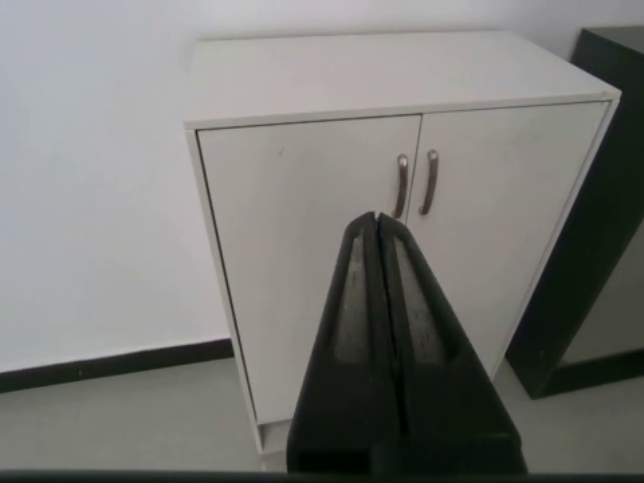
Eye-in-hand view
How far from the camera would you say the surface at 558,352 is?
1.088 meters.
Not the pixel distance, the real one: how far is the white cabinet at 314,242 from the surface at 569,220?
0.678 meters.
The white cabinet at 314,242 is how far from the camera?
0.645 meters.
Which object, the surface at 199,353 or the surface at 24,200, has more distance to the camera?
The surface at 199,353.
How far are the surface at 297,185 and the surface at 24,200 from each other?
0.573 meters.
